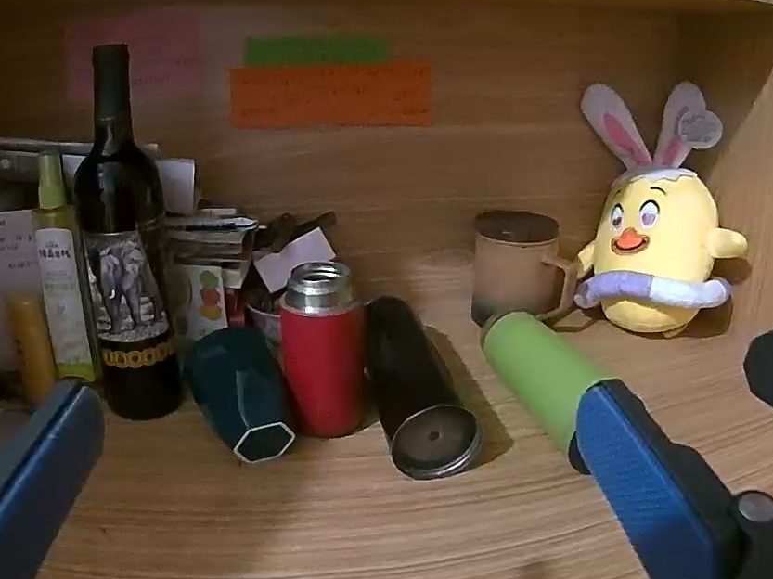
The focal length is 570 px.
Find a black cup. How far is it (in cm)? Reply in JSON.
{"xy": [431, 433], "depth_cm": 36.4}
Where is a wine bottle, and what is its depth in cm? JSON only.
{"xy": [117, 186], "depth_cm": 39.0}
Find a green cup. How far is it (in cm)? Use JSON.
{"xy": [539, 366], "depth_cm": 40.2}
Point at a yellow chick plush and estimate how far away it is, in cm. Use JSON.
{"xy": [658, 240], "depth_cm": 50.5}
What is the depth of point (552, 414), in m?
0.363
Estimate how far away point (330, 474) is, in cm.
37.2
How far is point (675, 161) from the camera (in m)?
0.548
